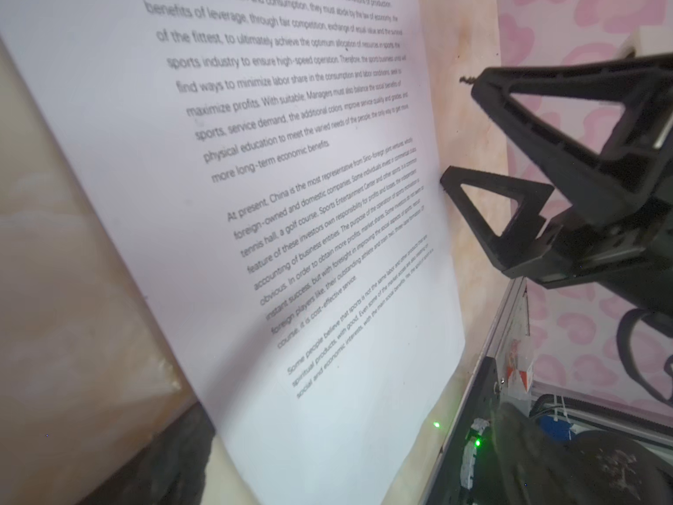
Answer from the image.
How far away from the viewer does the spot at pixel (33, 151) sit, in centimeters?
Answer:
6.9 cm.
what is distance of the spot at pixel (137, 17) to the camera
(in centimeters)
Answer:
8.2 cm.
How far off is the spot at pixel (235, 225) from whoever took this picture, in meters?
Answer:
0.105 m.
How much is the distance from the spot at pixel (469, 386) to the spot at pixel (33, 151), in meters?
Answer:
0.337 m.
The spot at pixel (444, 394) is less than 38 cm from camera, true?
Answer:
Yes.
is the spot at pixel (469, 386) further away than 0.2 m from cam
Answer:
Yes.
